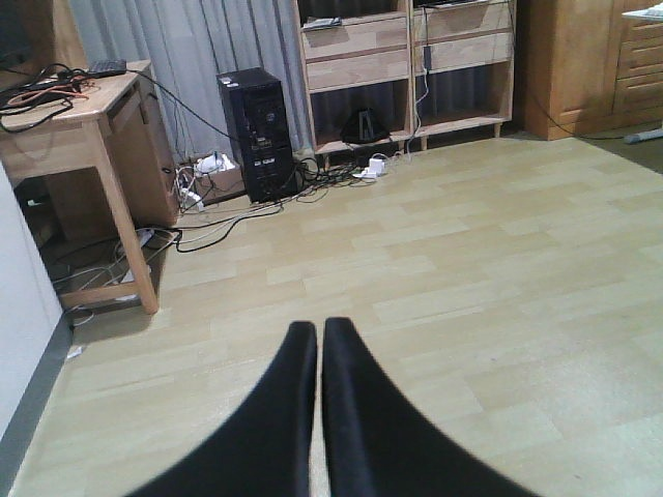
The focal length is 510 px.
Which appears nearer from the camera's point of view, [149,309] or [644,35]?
[149,309]

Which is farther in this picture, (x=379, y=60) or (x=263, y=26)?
(x=263, y=26)

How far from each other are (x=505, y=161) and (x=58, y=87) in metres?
2.10

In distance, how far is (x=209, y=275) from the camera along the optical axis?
2007 mm

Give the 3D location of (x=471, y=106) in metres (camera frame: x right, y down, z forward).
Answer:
(0.969, -0.771, 3.281)

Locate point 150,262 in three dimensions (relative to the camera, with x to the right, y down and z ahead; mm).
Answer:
(-712, 150, 2172)

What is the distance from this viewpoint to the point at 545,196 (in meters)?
2.28

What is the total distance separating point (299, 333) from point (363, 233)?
2.07m

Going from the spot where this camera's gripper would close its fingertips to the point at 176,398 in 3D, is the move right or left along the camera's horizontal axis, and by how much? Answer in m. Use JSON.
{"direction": "left", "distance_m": 0.394}

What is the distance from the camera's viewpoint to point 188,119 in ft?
10.20

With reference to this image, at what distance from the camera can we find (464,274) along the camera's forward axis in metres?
1.79

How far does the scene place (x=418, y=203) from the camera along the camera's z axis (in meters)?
2.37

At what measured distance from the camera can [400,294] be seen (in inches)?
68.29

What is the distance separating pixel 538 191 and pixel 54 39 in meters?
2.35

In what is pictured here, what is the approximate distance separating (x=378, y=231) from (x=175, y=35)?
66.87 inches

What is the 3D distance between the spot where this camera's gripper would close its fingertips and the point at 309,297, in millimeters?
1677

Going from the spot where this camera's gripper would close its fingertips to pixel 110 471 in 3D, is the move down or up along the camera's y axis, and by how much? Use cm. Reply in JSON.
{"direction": "down", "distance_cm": 55.1}

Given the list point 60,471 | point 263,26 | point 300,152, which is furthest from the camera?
point 300,152

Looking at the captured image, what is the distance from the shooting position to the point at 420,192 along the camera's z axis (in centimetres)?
248.2

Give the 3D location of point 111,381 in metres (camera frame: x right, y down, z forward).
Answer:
(-0.612, 0.455, 1.522)

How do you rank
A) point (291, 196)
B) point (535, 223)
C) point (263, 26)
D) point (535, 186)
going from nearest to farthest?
1. point (535, 223)
2. point (535, 186)
3. point (291, 196)
4. point (263, 26)

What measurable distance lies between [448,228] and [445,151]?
3.141 ft

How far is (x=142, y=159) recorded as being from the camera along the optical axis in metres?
2.36

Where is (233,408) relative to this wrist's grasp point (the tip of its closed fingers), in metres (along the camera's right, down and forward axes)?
(-0.227, 0.449, 1.239)

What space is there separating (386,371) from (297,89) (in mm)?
2157

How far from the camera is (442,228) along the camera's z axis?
212.0 centimetres

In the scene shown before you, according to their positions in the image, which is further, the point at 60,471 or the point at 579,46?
the point at 579,46
